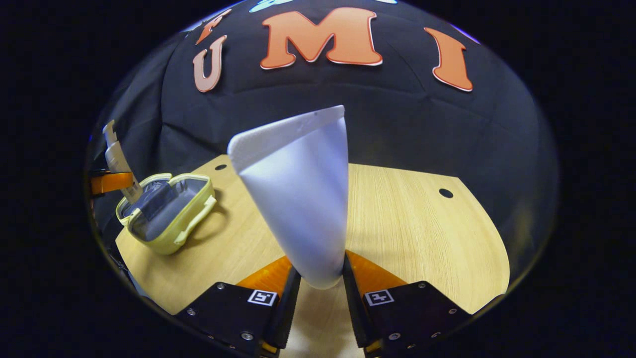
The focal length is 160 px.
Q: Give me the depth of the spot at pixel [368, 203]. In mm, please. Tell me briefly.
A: The spot at pixel [368, 203] sits about 381 millimetres away.
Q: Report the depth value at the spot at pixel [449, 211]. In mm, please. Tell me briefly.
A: About 324 millimetres from the camera.
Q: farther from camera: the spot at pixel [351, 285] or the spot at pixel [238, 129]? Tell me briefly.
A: I'd go with the spot at pixel [238, 129].
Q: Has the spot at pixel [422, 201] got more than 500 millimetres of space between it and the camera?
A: no
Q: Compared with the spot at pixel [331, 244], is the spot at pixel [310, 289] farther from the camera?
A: yes
